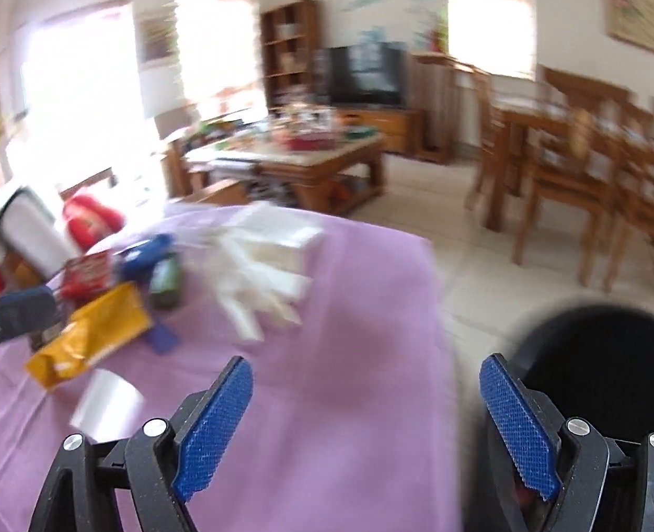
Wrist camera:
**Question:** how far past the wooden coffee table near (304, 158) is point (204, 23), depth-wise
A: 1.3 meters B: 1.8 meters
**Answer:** A: 1.3 meters

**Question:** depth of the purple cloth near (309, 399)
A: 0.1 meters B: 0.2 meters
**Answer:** B: 0.2 meters

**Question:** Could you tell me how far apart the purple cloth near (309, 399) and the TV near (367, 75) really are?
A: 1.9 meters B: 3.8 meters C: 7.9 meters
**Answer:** B: 3.8 meters

